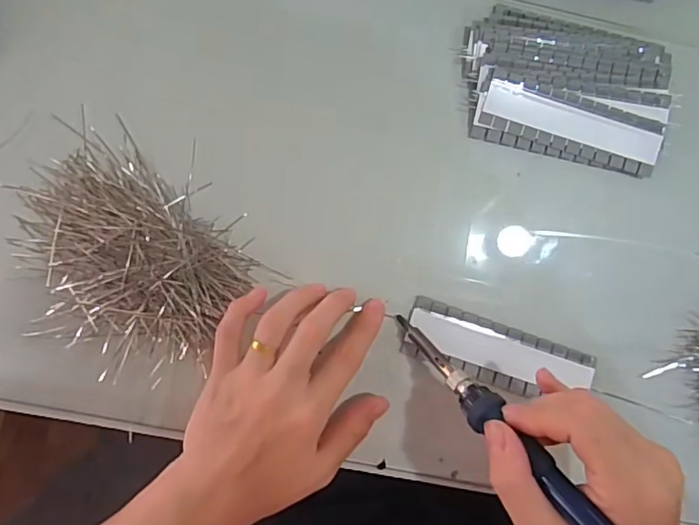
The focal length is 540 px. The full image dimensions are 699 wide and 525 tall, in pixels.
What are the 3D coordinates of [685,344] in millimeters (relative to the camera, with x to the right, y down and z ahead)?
(232, 54, 371)

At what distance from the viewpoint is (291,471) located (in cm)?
33.9

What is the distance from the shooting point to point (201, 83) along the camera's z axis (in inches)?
14.63

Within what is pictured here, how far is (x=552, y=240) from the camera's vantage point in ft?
1.221

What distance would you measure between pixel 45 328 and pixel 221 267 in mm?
114

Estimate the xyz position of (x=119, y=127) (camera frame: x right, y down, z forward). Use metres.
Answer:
(-0.153, -0.091, 0.359)

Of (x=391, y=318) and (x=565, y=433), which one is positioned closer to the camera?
(x=565, y=433)

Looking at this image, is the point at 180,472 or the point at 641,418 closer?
the point at 180,472

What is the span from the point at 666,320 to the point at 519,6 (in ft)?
0.803

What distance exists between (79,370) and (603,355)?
0.341m

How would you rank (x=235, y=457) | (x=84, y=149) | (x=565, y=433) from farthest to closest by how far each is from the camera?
1. (x=84, y=149)
2. (x=235, y=457)
3. (x=565, y=433)

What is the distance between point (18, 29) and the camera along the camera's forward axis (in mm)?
362

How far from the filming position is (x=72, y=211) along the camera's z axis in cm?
35.1

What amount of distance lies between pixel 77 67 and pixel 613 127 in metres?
0.370

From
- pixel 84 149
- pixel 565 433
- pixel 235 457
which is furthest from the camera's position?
pixel 84 149

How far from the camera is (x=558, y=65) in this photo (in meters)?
0.356

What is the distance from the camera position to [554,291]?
1.220 feet

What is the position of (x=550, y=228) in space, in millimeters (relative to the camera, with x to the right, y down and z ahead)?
(142, -25, 374)

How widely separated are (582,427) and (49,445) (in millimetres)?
917

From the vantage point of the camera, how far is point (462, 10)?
1.209ft

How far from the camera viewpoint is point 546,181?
370 millimetres

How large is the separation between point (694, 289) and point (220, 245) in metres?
0.327

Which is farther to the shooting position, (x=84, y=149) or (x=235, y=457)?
(x=84, y=149)
